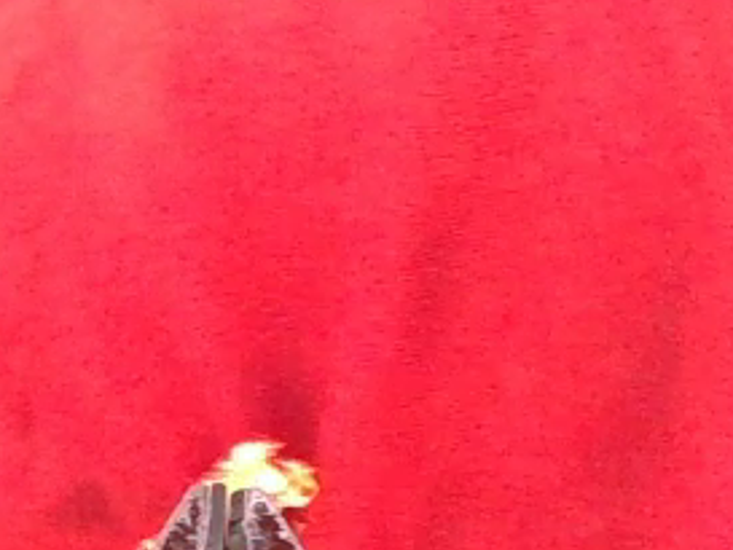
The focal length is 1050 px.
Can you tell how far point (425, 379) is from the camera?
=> About 18.4 centimeters.
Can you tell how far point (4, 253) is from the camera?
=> About 22.4 centimeters.
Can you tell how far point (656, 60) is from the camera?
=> About 17.8 centimeters.
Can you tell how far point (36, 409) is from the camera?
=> About 21.4 centimeters.
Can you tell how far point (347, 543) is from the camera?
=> About 18.4 centimeters.
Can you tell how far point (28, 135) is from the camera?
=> About 22.6 centimeters.
